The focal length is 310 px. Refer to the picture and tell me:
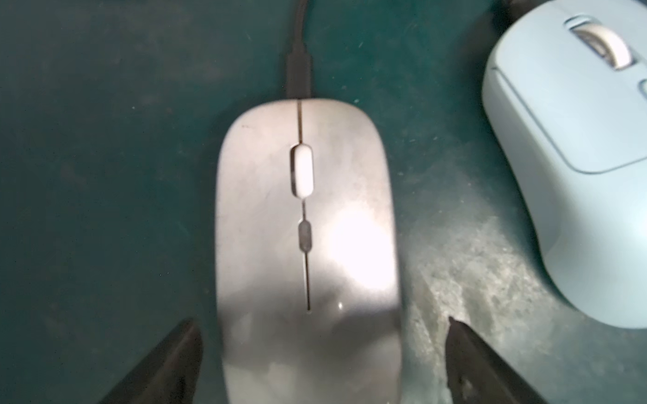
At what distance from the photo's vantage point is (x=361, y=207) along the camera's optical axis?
9.5 cm

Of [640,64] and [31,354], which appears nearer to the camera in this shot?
[640,64]

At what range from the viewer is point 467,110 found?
0.116m

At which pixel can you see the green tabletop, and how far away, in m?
(27, 183), 0.115 m

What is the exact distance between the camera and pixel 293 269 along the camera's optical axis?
0.094 metres

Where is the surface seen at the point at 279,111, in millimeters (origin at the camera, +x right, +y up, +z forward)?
(-14, 28, 97)

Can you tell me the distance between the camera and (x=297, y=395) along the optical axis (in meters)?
0.095

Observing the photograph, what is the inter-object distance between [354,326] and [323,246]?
0.91 inches

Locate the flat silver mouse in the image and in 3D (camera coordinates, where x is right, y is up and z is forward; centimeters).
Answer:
[305,255], at (-0.6, -1.4, 9.4)

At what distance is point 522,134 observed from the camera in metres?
0.099

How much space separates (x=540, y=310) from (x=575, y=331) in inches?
0.57

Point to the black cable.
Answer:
(300,70)

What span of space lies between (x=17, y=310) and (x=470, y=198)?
17.1cm

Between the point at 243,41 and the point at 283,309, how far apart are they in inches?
3.57

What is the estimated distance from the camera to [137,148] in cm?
11.5

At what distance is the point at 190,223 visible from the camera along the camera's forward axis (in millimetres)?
117

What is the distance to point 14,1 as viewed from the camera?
0.111m

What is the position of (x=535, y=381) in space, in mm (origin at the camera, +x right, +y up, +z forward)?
(77, -60, 121)

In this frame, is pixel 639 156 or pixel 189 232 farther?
pixel 189 232
